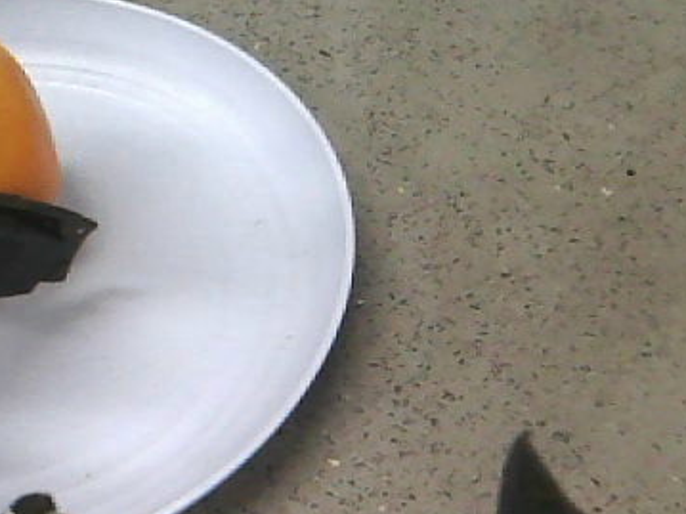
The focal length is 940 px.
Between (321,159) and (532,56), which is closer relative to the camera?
(321,159)

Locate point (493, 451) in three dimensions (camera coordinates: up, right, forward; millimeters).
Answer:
(-56, 43, 275)

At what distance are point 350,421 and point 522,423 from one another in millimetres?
51

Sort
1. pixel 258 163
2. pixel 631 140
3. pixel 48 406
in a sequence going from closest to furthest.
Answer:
pixel 48 406 → pixel 258 163 → pixel 631 140

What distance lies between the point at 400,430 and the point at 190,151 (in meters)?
0.126

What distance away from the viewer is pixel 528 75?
386mm

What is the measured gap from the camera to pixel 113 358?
280mm

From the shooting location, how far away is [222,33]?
387 millimetres

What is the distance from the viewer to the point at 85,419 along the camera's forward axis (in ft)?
0.871

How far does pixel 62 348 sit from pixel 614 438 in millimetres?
167

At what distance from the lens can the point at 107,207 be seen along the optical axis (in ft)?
1.051

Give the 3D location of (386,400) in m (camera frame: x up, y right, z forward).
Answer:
(-0.043, 0.013, 0.283)

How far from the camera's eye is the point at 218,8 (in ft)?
1.302

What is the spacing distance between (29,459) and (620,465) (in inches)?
6.61

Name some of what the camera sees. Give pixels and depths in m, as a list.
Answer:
- grey speckled desk (576,148): 0.361 m

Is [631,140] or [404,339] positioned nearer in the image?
[404,339]

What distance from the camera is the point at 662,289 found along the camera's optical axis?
321mm

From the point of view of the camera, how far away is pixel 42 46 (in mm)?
344
